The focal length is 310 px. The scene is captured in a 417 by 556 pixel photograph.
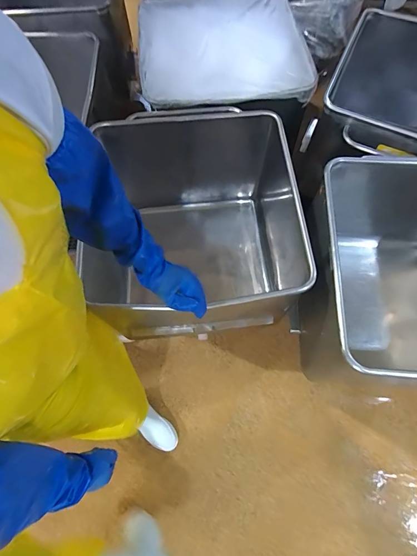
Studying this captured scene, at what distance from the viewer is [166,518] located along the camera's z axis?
1145mm

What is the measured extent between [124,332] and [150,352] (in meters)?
0.344

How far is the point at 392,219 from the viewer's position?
4.271 feet

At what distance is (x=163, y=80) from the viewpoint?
1.197 meters

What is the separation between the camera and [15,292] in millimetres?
249

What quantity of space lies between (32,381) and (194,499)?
1.128 m

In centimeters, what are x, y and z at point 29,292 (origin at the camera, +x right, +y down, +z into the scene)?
(-15.1, 1.2, 26.3)

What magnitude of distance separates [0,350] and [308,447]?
4.293 feet

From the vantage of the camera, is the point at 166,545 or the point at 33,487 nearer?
the point at 33,487

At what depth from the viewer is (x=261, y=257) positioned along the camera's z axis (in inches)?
55.31

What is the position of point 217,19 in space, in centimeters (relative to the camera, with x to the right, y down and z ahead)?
(3.7, -110.7, 133.9)

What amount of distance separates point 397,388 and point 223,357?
73.2 centimetres

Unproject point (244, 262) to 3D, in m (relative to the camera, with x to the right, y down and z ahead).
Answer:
(0.164, -0.073, 1.432)

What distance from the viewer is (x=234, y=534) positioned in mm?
1121

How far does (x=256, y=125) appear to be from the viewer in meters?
1.100

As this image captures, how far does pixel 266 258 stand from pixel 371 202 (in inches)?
18.76

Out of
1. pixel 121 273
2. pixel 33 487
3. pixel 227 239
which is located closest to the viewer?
pixel 33 487

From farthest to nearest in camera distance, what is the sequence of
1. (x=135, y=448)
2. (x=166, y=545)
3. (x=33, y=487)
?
(x=135, y=448)
(x=166, y=545)
(x=33, y=487)

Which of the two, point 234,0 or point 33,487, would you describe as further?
point 234,0

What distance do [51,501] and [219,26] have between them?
5.461 ft

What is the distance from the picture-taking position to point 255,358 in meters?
1.381

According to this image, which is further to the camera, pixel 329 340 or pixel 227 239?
pixel 227 239

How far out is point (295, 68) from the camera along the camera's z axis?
1.201 meters
